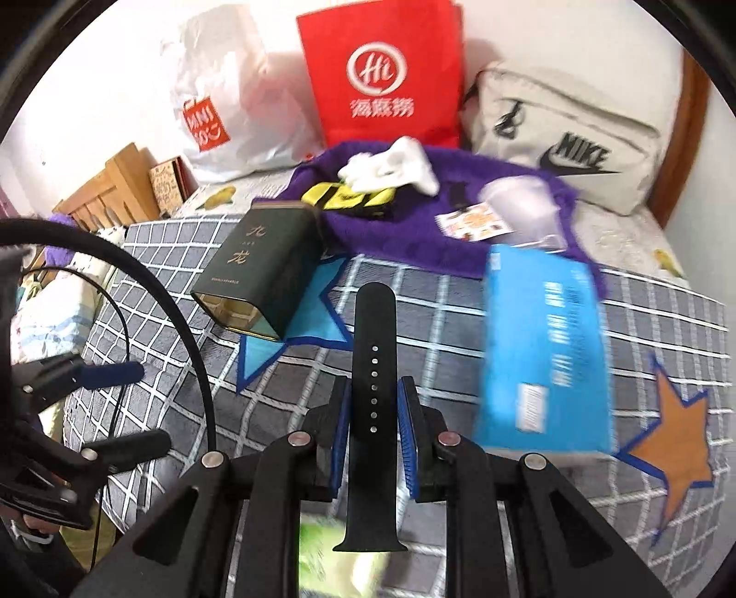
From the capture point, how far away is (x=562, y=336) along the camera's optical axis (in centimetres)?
14.9

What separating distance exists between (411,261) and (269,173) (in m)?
0.339

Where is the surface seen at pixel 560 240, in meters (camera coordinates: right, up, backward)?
(0.186, 0.072, -0.233)

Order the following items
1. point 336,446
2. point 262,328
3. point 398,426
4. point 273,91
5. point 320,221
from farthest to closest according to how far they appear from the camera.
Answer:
point 273,91, point 320,221, point 262,328, point 398,426, point 336,446

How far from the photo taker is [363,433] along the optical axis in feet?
0.365

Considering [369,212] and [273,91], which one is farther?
[273,91]

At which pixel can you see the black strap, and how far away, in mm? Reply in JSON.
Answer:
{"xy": [371, 368], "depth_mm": 126}

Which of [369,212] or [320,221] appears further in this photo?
[369,212]

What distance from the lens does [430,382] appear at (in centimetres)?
20.7

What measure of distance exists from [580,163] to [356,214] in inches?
13.05

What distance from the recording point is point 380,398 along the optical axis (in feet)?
0.390

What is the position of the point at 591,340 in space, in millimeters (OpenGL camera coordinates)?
(143, -18, -145)

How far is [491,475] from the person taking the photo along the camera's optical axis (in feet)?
0.201

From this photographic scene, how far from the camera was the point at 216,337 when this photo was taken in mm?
247

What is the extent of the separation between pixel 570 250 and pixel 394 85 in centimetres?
31.8

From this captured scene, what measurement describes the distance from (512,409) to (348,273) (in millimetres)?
194

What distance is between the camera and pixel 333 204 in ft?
0.975

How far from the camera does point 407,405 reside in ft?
0.325

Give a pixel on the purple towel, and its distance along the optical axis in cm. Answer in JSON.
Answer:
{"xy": [405, 239], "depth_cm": 24.9}
